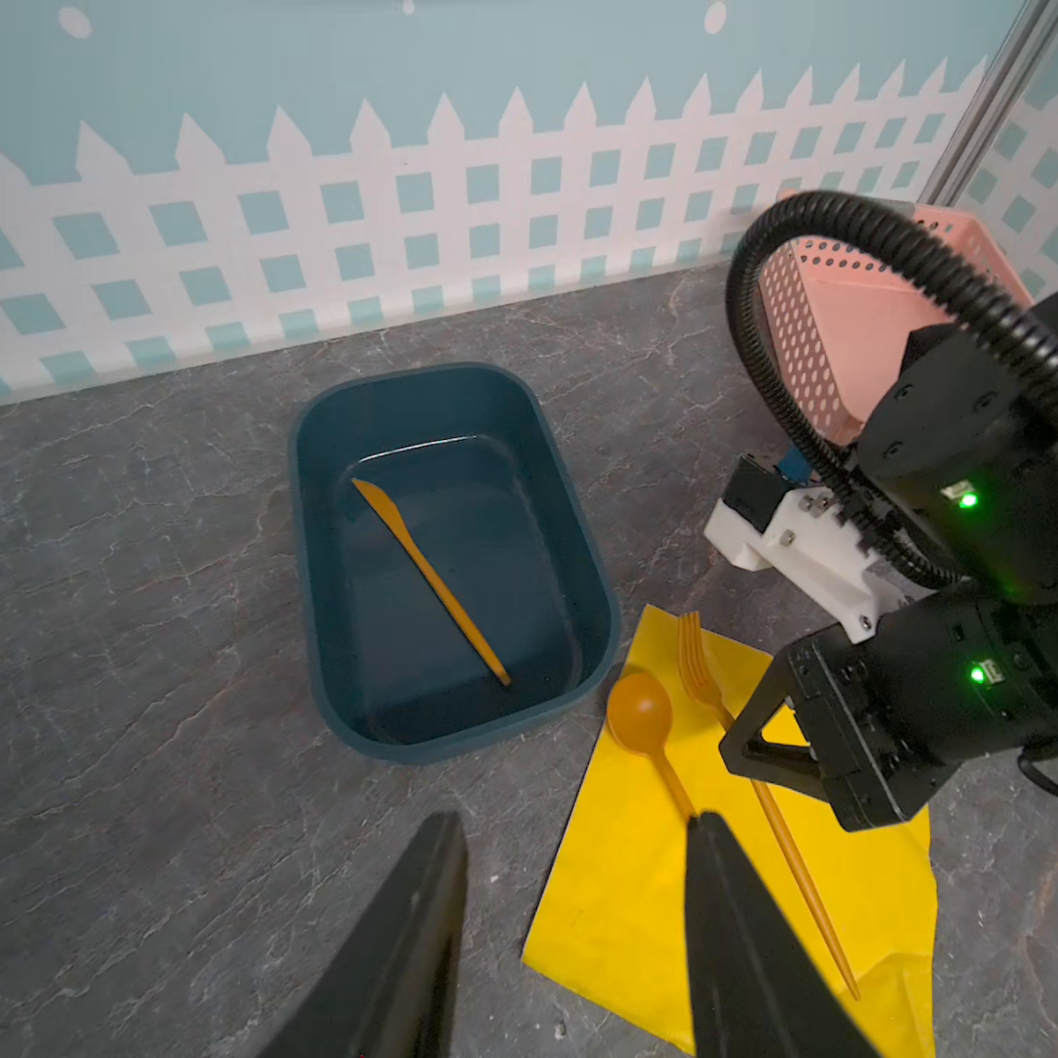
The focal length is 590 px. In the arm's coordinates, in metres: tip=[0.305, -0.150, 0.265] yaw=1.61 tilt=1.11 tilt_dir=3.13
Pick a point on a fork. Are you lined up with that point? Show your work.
Fork: pixel (694, 663)
Where the gripper would land, going straight down: (521, 943)
Error right in the picture ≈ 0.108 m
Error up in the picture ≈ 0.142 m
Picture right, in the arm's axes = (cos(yaw), sin(yaw)) = (cos(1.61), sin(1.61)) = (-0.039, 0.999)
Picture up, in the arm's axes = (-sin(yaw), cos(yaw)) = (-0.999, -0.039)
Move = error right · picture right + error up · picture up = 0.108 · (-0.039, 0.999) + 0.142 · (-0.999, -0.039) = (-0.146, 0.102) m
Target = tip + move = (0.305, -0.150) + (-0.146, 0.102) = (0.159, -0.048) m
Length of the move = √((-0.146)² + 0.102²) = 0.178 m
Lined up (within 0.02 m)? 0.178 ≥ 0.02, so no
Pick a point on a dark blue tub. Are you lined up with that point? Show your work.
Dark blue tub: pixel (441, 435)
Where the gripper would land, going straight down: (521, 943)
Error right in the picture ≈ -0.074 m
Error up in the picture ≈ 0.303 m
Picture right, in the arm's axes = (cos(yaw), sin(yaw)) = (cos(1.61), sin(1.61)) = (-0.039, 0.999)
Picture up, in the arm's axes = (-sin(yaw), cos(yaw)) = (-0.999, -0.039)
Move = error right · picture right + error up · picture up = -0.074 · (-0.039, 0.999) + 0.303 · (-0.999, -0.039) = (-0.300, -0.086) m
Target = tip + move = (0.305, -0.150) + (-0.300, -0.086) = (0.005, -0.236) m
Length of the move = √((-0.300)² + (-0.086)²) = 0.312 m
Lined up (within 0.02 m)? 0.312 ≥ 0.02, so no
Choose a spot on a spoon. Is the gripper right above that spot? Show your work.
Spoon: pixel (641, 711)
Where the gripper would land, going straight down: (521, 943)
Error right in the picture ≈ 0.066 m
Error up in the picture ≈ 0.106 m
Picture right, in the arm's axes = (cos(yaw), sin(yaw)) = (cos(1.61), sin(1.61)) = (-0.039, 0.999)
Picture up, in the arm's axes = (-sin(yaw), cos(yaw)) = (-0.999, -0.039)
Move = error right · picture right + error up · picture up = 0.066 · (-0.039, 0.999) + 0.106 · (-0.999, -0.039) = (-0.108, 0.062) m
Target = tip + move = (0.305, -0.150) + (-0.108, 0.062) = (0.197, -0.088) m
Length of the move = √((-0.108)² + 0.062²) = 0.125 m
Lined up (within 0.02 m)? 0.125 ≥ 0.02, so no
